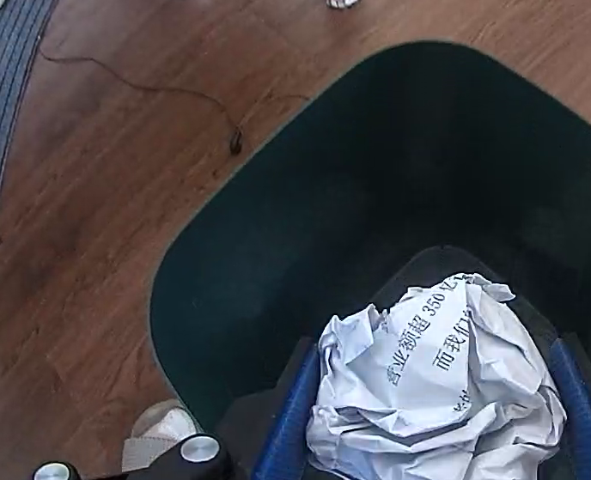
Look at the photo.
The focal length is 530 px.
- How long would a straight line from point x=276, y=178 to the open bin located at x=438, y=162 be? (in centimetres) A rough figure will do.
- 13 cm.
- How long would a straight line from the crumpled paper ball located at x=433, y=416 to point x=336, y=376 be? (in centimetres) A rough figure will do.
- 2 cm.
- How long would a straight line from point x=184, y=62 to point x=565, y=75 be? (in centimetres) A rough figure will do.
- 49 cm.
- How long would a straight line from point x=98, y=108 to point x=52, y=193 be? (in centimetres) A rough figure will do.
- 13 cm.
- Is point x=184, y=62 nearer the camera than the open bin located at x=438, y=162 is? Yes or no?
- No.
